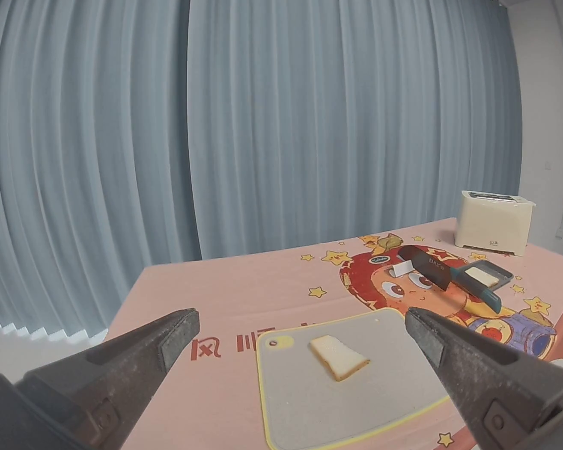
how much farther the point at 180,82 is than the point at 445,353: 31.1in
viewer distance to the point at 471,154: 54.8in
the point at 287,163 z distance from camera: 43.1in
